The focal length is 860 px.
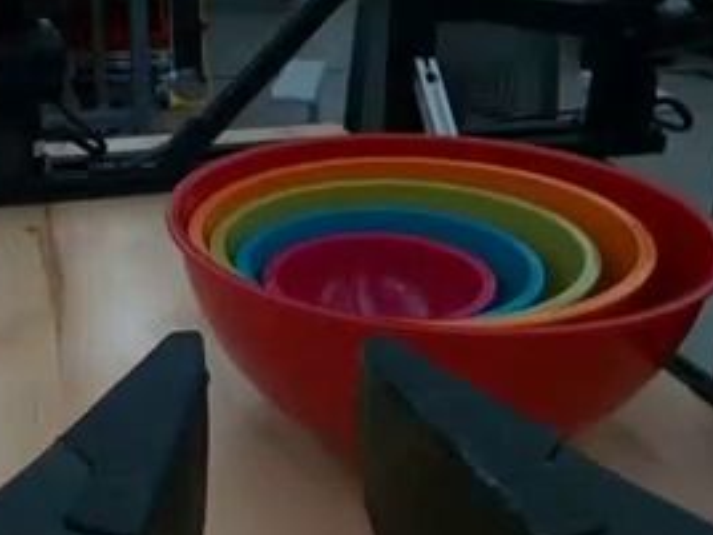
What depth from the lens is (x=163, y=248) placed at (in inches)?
25.56

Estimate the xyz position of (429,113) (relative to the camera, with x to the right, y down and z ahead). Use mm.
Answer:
(60, -135, 762)

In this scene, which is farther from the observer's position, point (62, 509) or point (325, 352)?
point (325, 352)

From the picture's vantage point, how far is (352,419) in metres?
0.356

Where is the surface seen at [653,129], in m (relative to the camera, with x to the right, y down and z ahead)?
(0.274, -0.132, 0.858)

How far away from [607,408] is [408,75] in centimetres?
47.5

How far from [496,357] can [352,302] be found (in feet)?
0.499

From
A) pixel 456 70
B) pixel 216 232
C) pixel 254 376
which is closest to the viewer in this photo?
pixel 254 376

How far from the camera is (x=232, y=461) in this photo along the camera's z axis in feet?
1.379

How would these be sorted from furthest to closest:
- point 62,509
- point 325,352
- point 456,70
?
1. point 456,70
2. point 325,352
3. point 62,509

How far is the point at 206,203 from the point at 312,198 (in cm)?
7.2

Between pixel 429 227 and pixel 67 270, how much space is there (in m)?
0.275

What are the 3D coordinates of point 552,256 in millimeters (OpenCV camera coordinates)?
(95, -6, 449)

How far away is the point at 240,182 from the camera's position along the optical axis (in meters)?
0.470

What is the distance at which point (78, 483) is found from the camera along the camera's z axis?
0.066 meters

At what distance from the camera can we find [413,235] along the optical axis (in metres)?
0.492

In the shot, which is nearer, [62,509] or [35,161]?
[62,509]

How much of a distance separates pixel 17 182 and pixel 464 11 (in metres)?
0.421

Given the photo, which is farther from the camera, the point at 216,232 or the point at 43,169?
the point at 43,169

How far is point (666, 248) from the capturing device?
420mm

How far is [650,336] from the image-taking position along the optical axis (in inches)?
13.68

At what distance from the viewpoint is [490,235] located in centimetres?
47.4

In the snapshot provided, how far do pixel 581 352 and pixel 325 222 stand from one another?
0.632 feet
